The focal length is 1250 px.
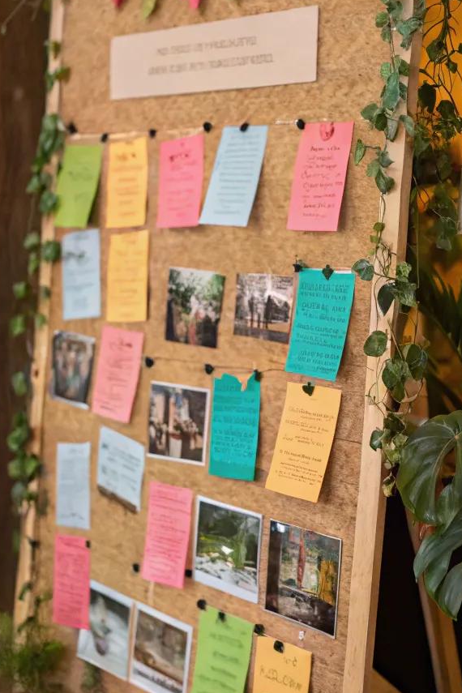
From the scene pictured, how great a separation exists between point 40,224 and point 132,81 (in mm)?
581

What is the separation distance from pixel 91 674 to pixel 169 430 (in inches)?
29.5

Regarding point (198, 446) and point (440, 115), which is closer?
point (440, 115)

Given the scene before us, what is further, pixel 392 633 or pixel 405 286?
pixel 392 633

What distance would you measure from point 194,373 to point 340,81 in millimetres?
781

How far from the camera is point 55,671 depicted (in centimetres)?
341

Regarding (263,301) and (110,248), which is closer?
(263,301)

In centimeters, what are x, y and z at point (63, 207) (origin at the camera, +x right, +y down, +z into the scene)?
(-45, -37, 335)

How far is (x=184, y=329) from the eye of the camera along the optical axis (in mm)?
2932

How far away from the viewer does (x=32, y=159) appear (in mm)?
3500

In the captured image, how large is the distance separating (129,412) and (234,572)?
1.78 ft

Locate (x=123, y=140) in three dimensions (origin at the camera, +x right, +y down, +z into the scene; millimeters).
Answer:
(-272, -522, 3147)

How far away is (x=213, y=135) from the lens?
2840 mm

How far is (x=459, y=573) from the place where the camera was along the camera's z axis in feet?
6.85

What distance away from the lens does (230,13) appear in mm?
2776

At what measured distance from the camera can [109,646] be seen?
3196 millimetres

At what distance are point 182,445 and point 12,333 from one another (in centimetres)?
80

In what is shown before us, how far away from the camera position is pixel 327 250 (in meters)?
2.52

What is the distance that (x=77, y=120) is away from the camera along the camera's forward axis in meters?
3.35

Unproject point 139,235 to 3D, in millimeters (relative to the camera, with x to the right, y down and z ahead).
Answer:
(-228, -276, 3090)

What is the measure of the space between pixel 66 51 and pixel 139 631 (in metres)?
1.55
